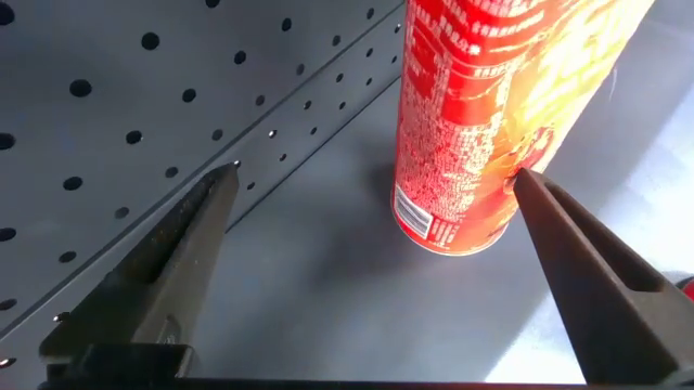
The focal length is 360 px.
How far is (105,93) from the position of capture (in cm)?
10.5

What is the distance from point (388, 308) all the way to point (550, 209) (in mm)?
104

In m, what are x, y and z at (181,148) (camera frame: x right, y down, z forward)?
(-0.065, -0.019, 0.140)

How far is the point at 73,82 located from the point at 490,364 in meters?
0.197

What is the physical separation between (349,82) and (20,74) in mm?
153

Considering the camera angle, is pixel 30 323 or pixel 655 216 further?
pixel 655 216

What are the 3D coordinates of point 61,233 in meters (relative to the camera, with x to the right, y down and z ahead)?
(-0.097, 0.012, 0.120)

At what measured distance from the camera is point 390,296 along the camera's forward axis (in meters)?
0.189

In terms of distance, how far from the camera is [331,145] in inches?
9.08

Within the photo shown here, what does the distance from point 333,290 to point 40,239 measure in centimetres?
12.4

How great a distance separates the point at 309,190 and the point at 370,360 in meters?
0.100

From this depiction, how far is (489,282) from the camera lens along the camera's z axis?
0.632 ft

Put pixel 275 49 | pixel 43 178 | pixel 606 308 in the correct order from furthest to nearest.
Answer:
pixel 275 49 > pixel 43 178 > pixel 606 308

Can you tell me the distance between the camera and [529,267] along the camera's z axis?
0.646 feet

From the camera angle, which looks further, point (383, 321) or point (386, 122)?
point (386, 122)

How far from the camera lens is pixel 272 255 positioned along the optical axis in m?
0.200

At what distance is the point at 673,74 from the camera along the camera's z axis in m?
0.271

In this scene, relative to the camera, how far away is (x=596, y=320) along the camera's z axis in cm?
8.4

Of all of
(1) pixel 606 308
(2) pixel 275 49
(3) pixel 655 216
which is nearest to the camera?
(1) pixel 606 308

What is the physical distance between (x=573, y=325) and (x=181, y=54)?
0.140 m

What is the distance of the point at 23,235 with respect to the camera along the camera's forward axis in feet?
0.363

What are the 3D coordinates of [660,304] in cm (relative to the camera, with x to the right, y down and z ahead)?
(6.5, 2.2, 7.4)

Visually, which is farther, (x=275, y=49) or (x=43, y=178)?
(x=275, y=49)
